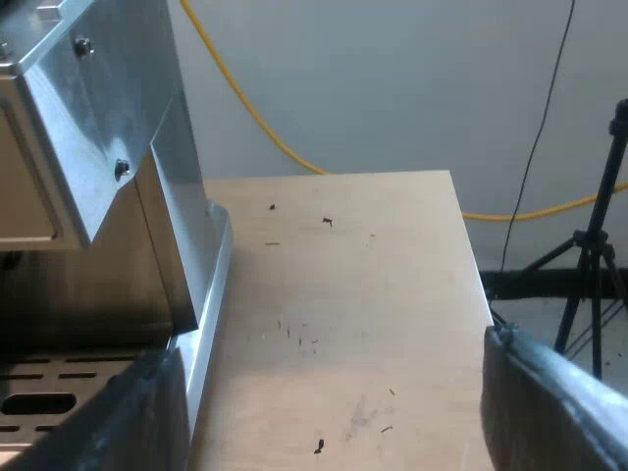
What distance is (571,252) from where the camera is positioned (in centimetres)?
164.2

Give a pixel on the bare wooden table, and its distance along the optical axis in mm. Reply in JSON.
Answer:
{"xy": [343, 294], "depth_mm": 616}

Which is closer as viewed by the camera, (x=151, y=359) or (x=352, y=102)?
(x=151, y=359)

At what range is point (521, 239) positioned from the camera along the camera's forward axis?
1.553 m

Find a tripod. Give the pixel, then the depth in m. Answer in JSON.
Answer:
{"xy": [599, 255], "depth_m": 1.227}

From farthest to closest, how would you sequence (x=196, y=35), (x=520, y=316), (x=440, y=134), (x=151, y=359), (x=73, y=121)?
(x=520, y=316), (x=440, y=134), (x=196, y=35), (x=73, y=121), (x=151, y=359)

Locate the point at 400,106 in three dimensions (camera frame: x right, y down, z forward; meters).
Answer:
(0.173, -0.311, 1.335)

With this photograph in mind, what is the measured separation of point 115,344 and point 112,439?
1.450 feet

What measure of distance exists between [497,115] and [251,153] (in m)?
0.567

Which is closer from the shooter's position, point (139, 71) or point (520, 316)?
point (139, 71)

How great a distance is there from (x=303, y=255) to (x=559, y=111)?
0.919 metres

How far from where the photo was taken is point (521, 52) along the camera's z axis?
125.8cm

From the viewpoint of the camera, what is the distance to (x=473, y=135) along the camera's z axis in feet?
4.527

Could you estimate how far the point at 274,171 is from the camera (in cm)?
143.8

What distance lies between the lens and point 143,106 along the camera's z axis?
406 mm

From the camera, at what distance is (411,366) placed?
539mm

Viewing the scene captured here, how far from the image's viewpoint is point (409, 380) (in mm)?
527

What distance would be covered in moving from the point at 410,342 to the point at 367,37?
853 mm

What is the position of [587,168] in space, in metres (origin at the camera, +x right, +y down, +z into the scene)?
(0.627, -0.185, 1.433)
